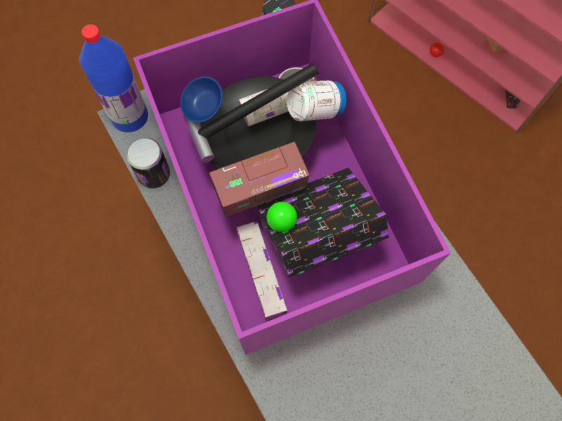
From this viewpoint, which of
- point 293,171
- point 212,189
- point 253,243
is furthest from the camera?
point 212,189

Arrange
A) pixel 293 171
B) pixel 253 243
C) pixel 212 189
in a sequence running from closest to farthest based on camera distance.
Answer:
pixel 293 171 → pixel 253 243 → pixel 212 189

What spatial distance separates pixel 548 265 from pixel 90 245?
5.731 ft

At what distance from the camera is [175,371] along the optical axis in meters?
2.068

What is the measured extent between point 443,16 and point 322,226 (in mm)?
1654

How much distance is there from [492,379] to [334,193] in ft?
1.606

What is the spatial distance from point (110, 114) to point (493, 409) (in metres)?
1.007

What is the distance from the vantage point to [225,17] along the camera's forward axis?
261.0cm

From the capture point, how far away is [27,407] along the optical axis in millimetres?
2022

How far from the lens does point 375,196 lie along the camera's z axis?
129.6 cm

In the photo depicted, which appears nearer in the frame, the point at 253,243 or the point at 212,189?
the point at 253,243

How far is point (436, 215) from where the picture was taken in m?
2.285

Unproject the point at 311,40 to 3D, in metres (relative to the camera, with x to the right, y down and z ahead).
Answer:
(0.070, -0.389, 1.330)

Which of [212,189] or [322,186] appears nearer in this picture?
[322,186]

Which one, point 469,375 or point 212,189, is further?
point 212,189

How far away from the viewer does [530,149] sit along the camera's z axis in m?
2.392

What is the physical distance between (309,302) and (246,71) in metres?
0.550

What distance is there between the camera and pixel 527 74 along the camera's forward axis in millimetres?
2299

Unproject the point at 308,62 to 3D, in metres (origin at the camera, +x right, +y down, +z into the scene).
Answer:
(0.066, -0.360, 1.413)

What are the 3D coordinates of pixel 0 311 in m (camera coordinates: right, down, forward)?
(-1.030, 0.370, 2.138)

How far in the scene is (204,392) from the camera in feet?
6.706

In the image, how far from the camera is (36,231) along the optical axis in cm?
224.8

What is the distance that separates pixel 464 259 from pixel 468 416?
45.38 inches
